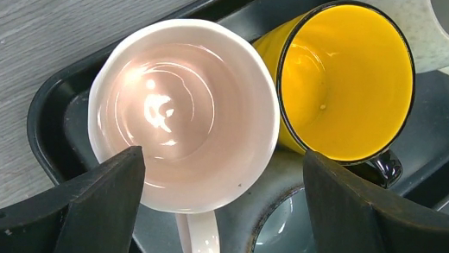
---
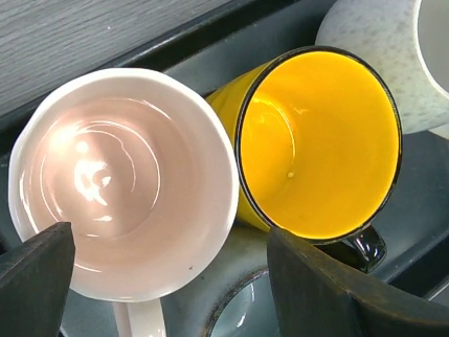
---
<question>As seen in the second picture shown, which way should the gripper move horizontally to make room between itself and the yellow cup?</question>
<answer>Left</answer>
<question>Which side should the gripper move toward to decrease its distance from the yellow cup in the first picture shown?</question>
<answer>Right</answer>
